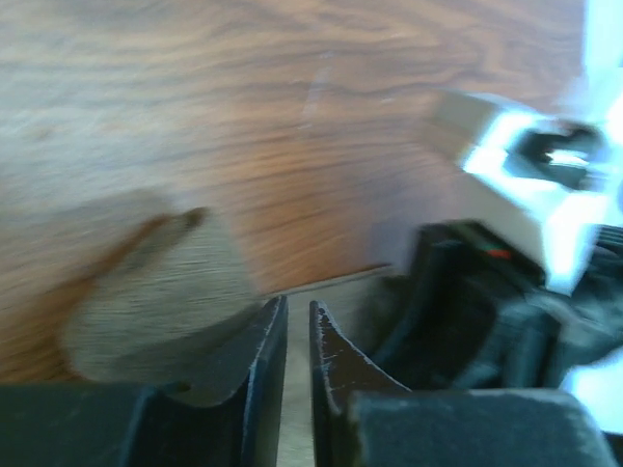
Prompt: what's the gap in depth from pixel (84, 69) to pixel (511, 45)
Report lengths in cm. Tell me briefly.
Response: About 22.7 centimeters.

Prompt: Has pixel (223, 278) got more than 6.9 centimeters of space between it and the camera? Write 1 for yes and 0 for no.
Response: 1

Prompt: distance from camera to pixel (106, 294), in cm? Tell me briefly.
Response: Approximately 12.7 centimeters.

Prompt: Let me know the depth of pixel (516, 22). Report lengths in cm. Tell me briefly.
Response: About 35.5 centimeters.

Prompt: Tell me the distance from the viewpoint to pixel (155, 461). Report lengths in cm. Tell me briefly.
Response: Roughly 4.7 centimeters.

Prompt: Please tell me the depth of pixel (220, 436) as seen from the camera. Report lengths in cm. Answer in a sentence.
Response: I'd estimate 7.0 centimeters.

